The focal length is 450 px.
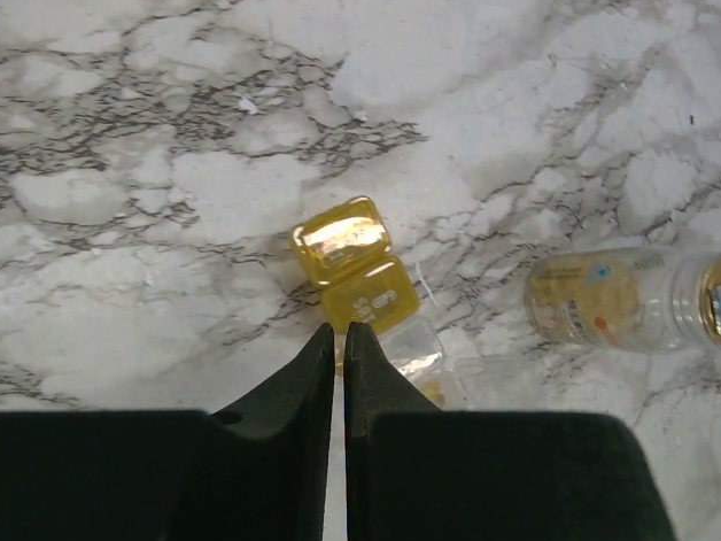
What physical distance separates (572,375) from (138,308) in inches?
9.24

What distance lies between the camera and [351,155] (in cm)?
22.3

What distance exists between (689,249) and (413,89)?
22.1cm

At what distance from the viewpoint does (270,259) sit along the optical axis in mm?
207

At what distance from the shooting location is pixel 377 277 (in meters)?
0.198

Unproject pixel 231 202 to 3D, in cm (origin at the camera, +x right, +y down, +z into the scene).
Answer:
(-5.8, -3.0, 20.3)

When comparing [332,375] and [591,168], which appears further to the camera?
[591,168]

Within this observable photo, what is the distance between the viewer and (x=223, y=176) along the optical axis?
20.2 cm

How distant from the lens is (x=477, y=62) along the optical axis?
0.250 meters

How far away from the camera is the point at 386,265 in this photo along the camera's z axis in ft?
0.655

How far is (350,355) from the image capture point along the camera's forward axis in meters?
0.111

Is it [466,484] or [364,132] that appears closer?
[466,484]

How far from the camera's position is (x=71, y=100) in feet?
0.603

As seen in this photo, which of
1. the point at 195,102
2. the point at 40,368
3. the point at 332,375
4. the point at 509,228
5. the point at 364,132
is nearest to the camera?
the point at 332,375

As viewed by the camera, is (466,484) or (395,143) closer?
(466,484)

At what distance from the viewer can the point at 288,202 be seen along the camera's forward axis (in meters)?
0.211

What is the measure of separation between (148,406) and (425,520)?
7.40 inches

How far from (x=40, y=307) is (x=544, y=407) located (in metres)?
0.252

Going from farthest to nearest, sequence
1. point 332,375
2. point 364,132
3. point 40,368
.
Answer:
point 364,132
point 40,368
point 332,375

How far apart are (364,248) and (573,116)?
0.558 ft

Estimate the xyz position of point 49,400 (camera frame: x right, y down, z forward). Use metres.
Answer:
(-0.123, 0.051, 0.176)

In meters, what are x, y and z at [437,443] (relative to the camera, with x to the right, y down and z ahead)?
(0.006, 0.013, 0.033)

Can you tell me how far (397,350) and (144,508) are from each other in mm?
174
